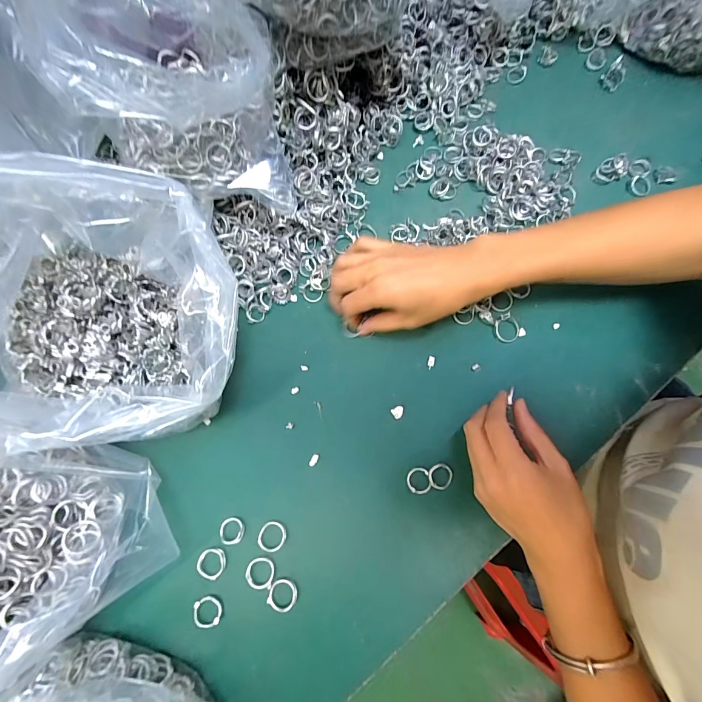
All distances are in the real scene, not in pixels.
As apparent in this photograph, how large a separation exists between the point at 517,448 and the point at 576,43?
53.9cm

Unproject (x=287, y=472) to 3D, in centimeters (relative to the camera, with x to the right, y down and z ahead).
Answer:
(-5.5, 10.7, 29.7)

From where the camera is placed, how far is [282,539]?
27.9 cm

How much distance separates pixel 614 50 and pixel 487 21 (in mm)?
170

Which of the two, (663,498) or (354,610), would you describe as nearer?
(663,498)

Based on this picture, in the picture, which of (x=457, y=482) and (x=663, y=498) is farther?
(x=457, y=482)

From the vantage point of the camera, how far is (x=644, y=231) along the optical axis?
0.831 feet

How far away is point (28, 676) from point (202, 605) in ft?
0.336

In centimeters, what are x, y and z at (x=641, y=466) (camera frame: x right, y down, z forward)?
(21.4, 8.6, 24.4)

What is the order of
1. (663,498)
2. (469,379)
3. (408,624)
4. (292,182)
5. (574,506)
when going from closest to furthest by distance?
(663,498)
(574,506)
(408,624)
(469,379)
(292,182)

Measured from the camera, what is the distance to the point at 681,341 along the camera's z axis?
30.9 centimetres

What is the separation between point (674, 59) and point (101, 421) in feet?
2.268

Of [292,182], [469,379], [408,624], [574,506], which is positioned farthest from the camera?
[292,182]

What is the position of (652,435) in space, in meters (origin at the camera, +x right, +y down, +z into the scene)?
(0.249, 0.071, 0.274)

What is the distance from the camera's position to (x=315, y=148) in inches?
14.19

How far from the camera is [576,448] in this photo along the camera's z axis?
28.3 centimetres

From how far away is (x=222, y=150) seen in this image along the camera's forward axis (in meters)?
0.292

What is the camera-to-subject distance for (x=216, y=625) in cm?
26.1

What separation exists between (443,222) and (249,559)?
0.357 meters

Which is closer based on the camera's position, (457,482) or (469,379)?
(457,482)

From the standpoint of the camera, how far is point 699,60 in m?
0.402

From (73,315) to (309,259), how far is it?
0.655ft

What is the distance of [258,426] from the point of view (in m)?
0.311
